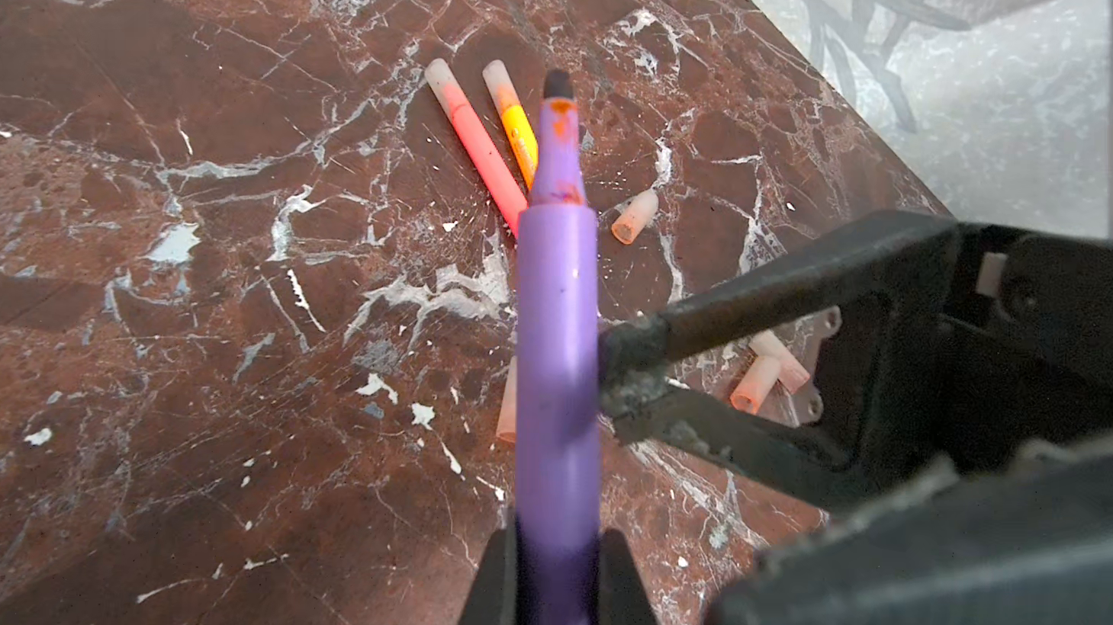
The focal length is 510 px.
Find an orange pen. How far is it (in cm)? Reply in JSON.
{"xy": [449, 93], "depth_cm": 30.4}
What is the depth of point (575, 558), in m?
0.081
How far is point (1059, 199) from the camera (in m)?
0.503
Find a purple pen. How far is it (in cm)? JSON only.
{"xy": [556, 226], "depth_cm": 9.1}
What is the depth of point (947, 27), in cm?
50.8
